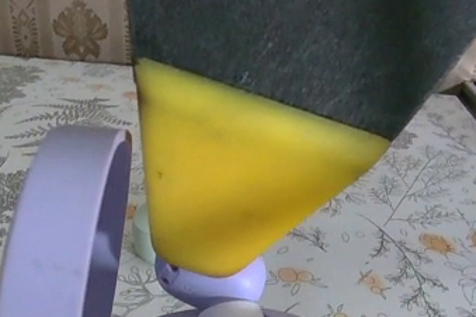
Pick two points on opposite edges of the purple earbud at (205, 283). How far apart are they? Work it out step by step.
Real size ~ 1.9 cm
Endpoints: (160, 283), (264, 284)
Apparent size = sqrt((264 - 160)**2 + (284 - 283)**2) = 104 px
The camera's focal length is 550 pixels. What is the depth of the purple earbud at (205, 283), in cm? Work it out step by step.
Depth = focal length * real size / apparent size = 550 * 1.9 / 104 = 10.0 cm
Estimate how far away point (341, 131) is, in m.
0.071
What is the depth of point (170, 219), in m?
0.082
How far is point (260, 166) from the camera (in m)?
0.073
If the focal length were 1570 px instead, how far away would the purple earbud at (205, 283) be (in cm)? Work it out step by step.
Depth = focal length * real size / apparent size = 1570 * 1.9 / 104 = 28.7 cm
